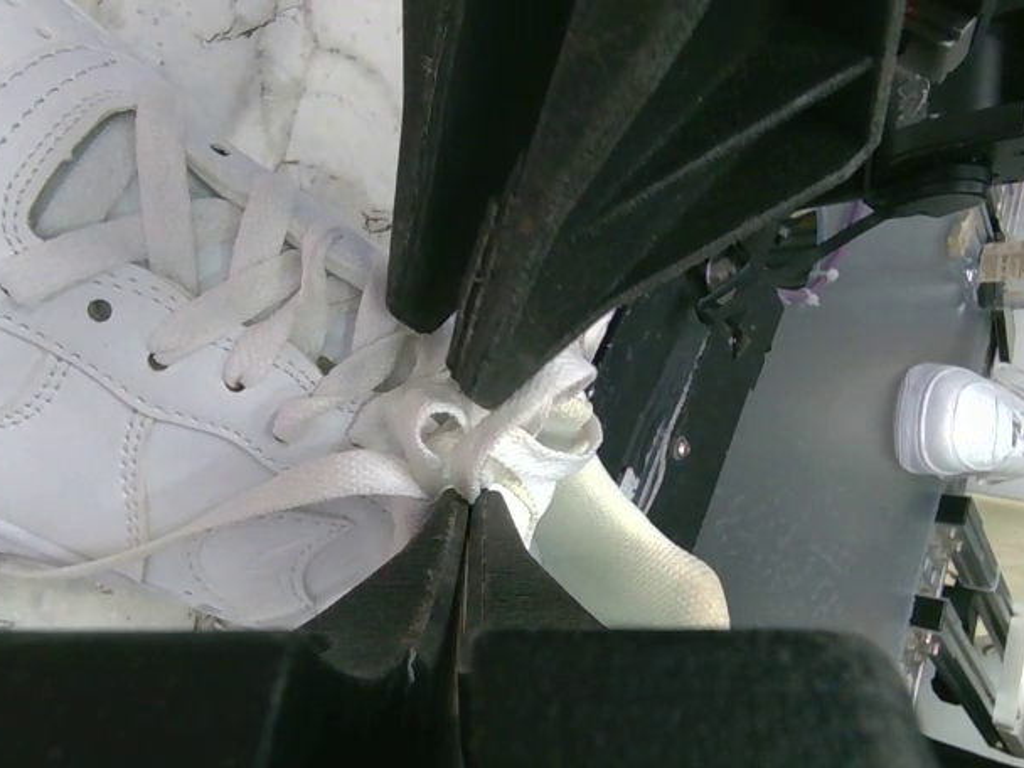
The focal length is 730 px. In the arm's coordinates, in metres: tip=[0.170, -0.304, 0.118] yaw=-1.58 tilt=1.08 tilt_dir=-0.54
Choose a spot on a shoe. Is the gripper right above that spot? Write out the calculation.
Shoe: pixel (112, 379)
Spot straight below the gripper: (246, 472)
Gap right in the picture ≈ -0.058 m
Gap up in the picture ≈ 0.025 m
Picture right, in the arm's axes = (cos(yaw), sin(yaw)) = (cos(-1.58), sin(-1.58)) = (-0.009, -1.000)
Picture up, in the arm's axes = (-sin(yaw), cos(yaw)) = (1.000, -0.009)
Move = gap right · picture right + gap up · picture up = -0.058 · (-0.009, -1.000) + 0.025 · (1.000, -0.009) = (0.026, 0.058) m
Goal = tip + move = (0.170, -0.304) + (0.026, 0.058) = (0.196, -0.246) m
Length of the move = √(0.026² + 0.058²) = 0.064 m
Lined up (within 0.02 m)? 0.064 ≥ 0.02, so no
